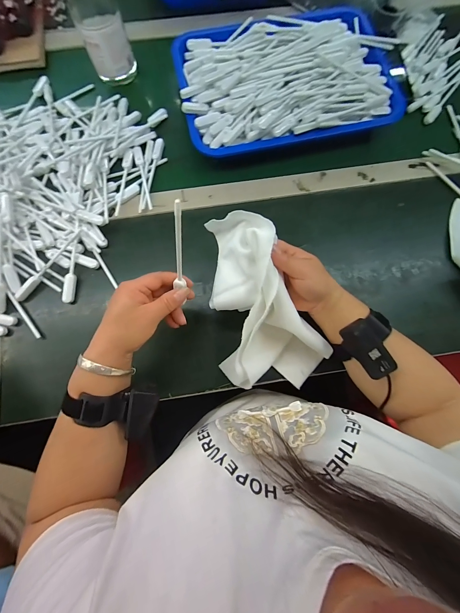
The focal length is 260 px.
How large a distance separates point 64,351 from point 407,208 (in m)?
0.61

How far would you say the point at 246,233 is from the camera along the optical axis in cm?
31.5

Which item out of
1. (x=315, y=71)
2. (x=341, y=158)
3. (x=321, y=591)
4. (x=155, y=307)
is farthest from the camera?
(x=341, y=158)

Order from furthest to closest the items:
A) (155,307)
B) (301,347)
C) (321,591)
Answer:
(301,347) > (155,307) > (321,591)

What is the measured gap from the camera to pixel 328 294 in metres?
0.33

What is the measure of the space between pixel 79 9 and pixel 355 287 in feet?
2.04

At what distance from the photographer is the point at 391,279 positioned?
1.352 feet

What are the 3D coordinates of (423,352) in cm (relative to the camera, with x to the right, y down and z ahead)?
(24.8, 5.9, 33.0)

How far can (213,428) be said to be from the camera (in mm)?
298

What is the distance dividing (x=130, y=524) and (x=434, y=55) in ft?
2.93

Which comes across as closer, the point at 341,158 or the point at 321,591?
the point at 321,591

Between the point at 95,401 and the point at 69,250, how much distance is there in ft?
0.82

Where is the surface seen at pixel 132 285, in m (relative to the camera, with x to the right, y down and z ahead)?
(-0.107, -0.024, 0.284)

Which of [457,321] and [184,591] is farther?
[457,321]

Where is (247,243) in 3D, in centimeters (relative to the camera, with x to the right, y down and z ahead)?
(2.1, -7.7, 31.4)

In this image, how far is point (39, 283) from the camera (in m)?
0.40

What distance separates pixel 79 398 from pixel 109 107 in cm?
49.4

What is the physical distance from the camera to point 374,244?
43.6cm

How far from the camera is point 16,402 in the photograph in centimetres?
37.9

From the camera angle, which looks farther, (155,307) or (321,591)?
(155,307)

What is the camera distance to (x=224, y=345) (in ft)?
1.40

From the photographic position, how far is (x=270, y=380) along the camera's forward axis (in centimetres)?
37.3

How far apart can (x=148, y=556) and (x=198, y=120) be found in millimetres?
535
